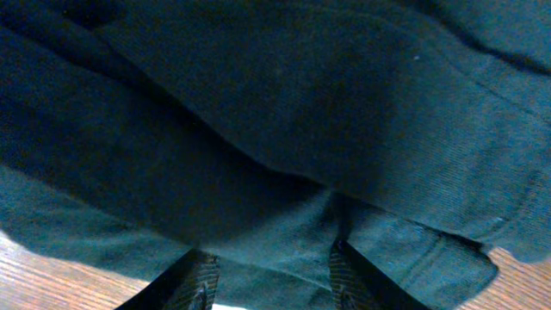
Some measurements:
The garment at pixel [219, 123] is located 50 millimetres from the end effector's fingertips.
